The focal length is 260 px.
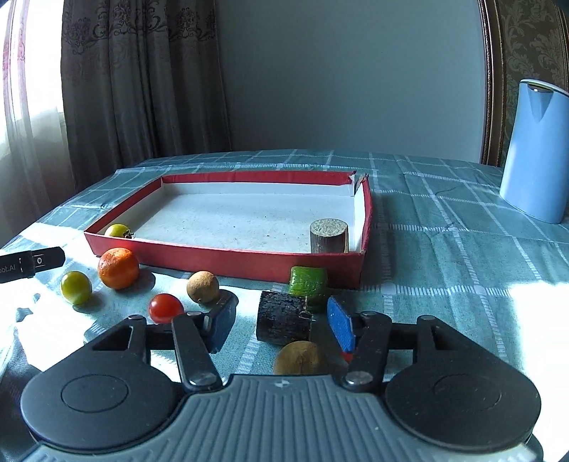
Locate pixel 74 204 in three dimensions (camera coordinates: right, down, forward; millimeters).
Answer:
(-453, -71, 447)

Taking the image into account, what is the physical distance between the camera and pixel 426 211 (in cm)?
30.8

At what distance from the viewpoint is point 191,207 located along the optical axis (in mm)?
357

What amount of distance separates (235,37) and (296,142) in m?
0.643

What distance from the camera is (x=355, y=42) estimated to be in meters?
0.837

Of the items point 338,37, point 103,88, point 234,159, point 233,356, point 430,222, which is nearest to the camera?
point 233,356

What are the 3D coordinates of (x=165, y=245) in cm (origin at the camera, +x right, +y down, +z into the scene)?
(-10.4, 0.8, 22.2)

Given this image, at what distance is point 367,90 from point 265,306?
3.476ft

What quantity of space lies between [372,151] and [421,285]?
0.978 m

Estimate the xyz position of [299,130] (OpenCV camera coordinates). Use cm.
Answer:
(8.0, -49.1, 116.0)

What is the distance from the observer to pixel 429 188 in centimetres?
37.7

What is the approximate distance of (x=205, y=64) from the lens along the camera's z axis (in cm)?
109.2

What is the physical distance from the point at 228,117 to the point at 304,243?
1.237 m

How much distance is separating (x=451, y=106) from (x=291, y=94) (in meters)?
0.697

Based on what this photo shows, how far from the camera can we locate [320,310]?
18.6 centimetres

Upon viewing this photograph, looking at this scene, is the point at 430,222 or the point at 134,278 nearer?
the point at 134,278

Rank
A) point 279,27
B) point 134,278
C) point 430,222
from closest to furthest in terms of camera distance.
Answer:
point 134,278
point 430,222
point 279,27

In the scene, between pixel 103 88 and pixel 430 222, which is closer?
pixel 430 222

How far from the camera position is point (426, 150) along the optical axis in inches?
36.29

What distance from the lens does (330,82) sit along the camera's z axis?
977 millimetres

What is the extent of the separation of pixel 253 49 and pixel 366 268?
1.247 m

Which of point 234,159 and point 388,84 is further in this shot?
point 388,84

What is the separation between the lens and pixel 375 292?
0.200 m
